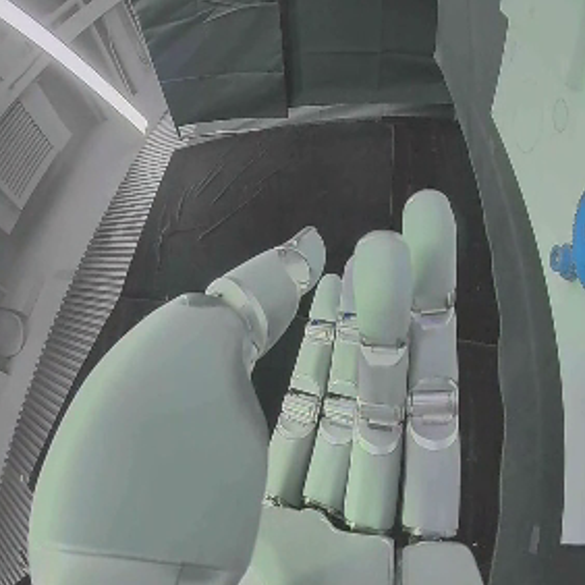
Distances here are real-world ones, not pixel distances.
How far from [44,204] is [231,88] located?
49.13 inches

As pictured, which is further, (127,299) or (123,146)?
(123,146)

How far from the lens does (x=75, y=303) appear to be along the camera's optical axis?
105.6 centimetres

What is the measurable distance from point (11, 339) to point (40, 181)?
833mm

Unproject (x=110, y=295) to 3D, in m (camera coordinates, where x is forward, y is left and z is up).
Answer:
(1.013, 0.749, 0.009)

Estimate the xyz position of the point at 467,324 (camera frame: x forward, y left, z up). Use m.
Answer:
(0.712, -0.489, -0.057)

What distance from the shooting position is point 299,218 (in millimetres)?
953

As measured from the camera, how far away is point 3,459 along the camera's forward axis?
0.737 meters

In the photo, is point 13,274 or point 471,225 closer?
point 471,225

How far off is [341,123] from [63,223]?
1543mm

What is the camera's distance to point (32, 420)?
0.818 m

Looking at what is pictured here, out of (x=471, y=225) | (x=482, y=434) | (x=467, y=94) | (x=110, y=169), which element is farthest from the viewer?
(x=110, y=169)

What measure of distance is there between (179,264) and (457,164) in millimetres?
1075

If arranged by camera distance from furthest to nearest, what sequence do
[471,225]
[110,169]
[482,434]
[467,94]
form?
1. [110,169]
2. [471,225]
3. [482,434]
4. [467,94]

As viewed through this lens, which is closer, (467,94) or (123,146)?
(467,94)

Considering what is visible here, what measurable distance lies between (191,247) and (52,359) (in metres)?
0.776

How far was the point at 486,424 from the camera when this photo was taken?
0.596 meters

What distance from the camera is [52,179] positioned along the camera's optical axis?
1.331 metres

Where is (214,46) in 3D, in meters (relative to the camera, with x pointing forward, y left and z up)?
(0.989, 0.282, 0.821)

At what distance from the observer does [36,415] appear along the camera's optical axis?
82.4 cm

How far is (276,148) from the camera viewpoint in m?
1.158

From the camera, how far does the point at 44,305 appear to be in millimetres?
1076

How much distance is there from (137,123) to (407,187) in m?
1.535
